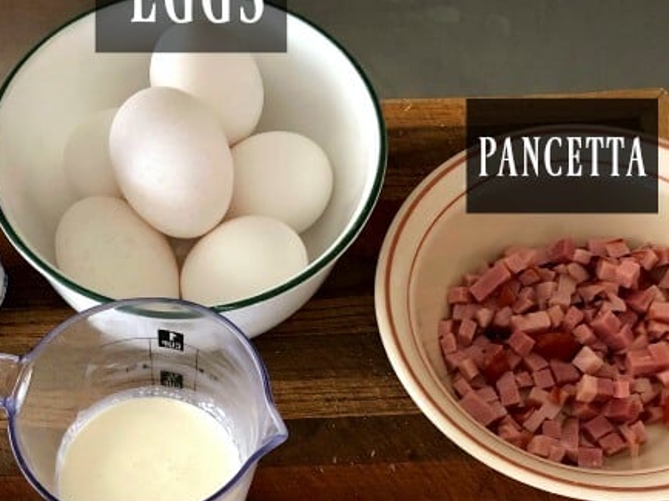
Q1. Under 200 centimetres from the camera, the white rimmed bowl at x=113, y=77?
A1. Yes.

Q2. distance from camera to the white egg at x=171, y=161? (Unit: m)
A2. 0.663 metres.

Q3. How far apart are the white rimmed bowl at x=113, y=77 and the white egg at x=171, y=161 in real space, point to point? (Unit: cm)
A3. 7.4 centimetres.

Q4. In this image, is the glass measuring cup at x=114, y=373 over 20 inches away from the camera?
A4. Yes.

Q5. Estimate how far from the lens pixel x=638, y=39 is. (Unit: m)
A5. 0.913 metres.

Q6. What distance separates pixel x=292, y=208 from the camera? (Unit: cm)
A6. 69.4 centimetres.

